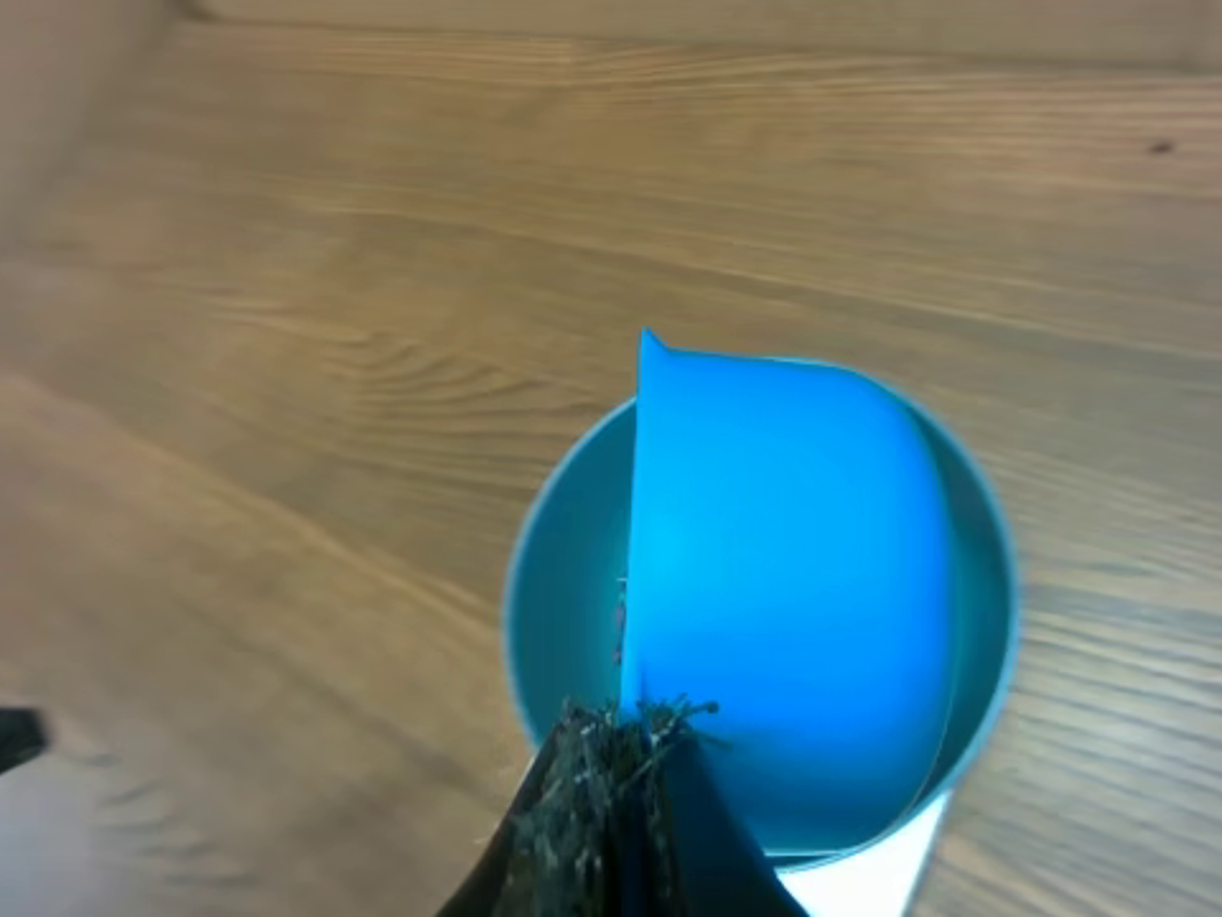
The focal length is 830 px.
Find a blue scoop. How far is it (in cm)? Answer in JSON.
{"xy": [790, 615], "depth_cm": 10.5}
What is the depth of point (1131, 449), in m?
0.336
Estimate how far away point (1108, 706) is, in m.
0.302
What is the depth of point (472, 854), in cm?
36.1
